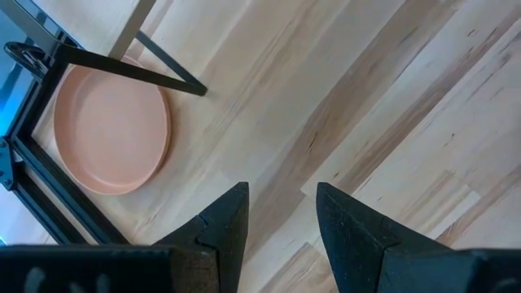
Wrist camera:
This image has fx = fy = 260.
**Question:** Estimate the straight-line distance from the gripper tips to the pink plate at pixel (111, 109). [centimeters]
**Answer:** Approx. 34 cm.

